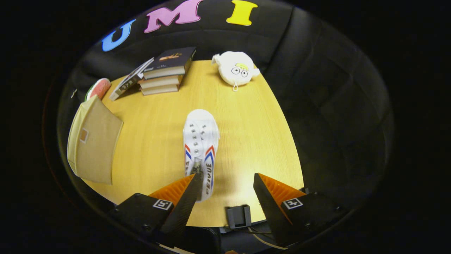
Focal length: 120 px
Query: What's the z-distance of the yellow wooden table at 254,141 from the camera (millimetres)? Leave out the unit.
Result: 317
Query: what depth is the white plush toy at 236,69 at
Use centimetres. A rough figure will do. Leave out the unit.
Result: 36
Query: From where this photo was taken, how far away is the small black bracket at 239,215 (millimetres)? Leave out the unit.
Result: 197
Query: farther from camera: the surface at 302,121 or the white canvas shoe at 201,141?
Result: surface at 302,121
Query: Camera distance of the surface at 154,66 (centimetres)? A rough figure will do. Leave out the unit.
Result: 29
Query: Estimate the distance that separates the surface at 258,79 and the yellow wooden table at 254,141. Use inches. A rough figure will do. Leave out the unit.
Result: 13
